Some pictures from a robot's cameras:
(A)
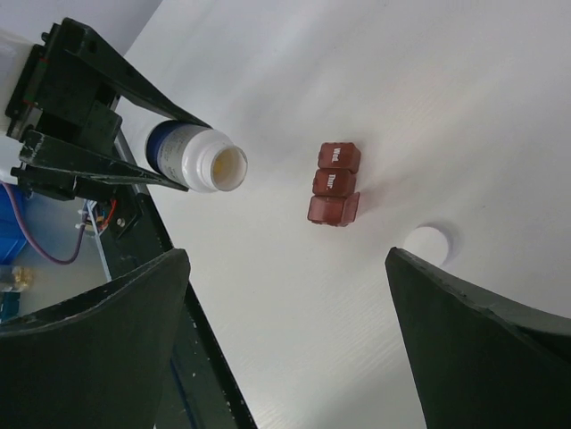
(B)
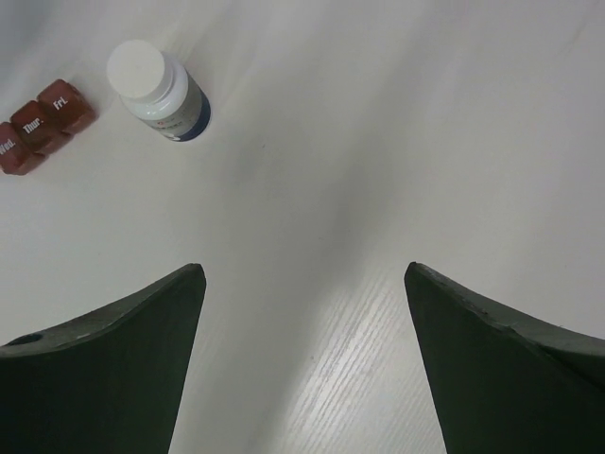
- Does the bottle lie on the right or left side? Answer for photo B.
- left
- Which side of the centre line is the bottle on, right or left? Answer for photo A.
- left
